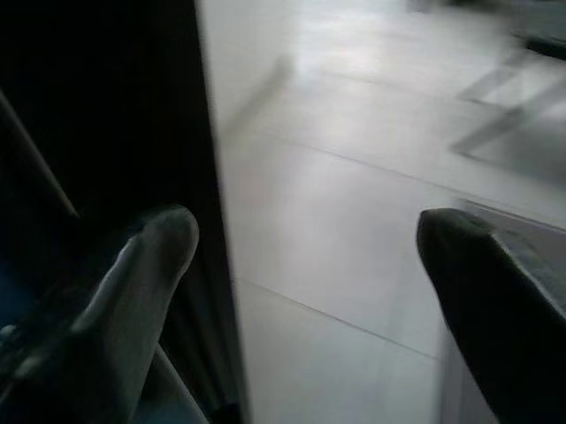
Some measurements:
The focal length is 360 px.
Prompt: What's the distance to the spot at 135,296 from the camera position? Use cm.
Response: 6.8 cm

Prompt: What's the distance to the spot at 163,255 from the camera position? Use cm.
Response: 8.3 cm

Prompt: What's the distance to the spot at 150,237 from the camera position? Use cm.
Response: 7.8 cm

